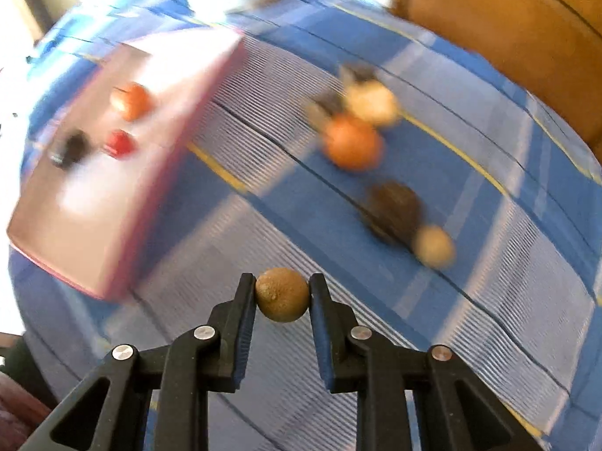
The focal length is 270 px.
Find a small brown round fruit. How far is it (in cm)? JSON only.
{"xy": [281, 287], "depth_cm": 10.8}
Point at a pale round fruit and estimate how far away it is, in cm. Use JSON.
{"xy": [432, 248], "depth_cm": 15.7}
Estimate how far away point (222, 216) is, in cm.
19.4
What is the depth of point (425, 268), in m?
0.170
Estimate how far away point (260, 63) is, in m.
0.268
